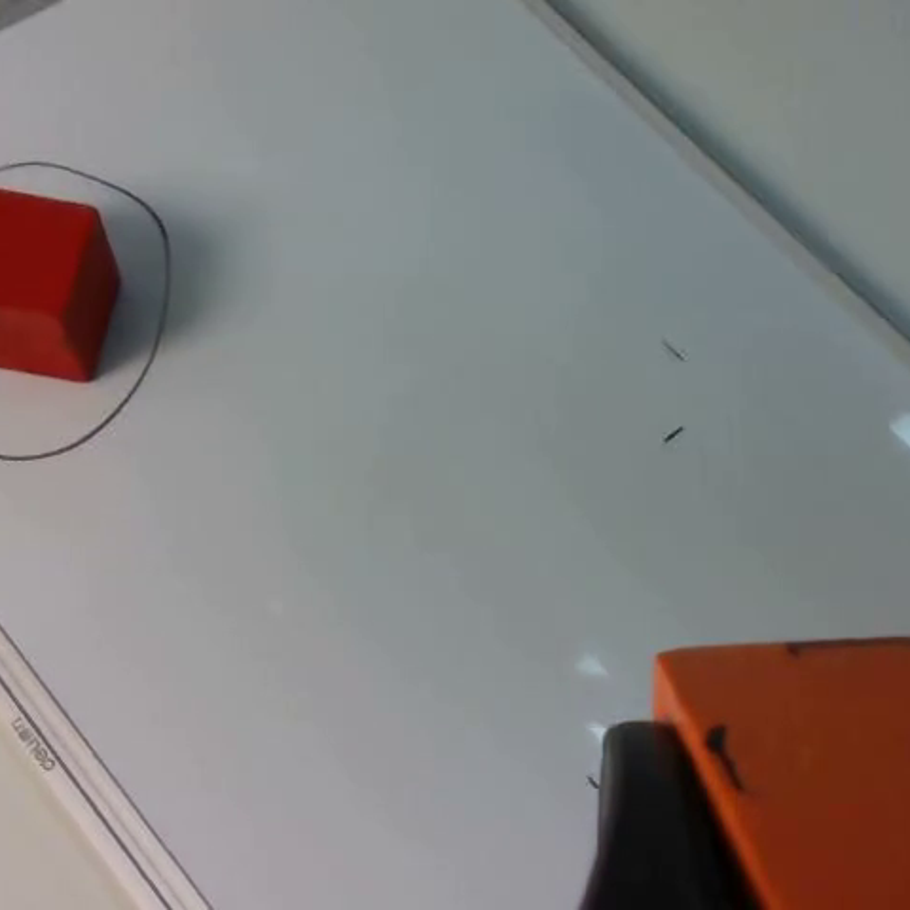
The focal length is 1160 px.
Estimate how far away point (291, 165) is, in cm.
51.9
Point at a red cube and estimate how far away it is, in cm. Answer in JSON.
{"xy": [25, 275], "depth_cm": 41.8}
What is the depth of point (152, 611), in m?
0.43
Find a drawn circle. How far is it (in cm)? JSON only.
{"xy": [4, 416], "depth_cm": 45.1}
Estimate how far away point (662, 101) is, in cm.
57.6
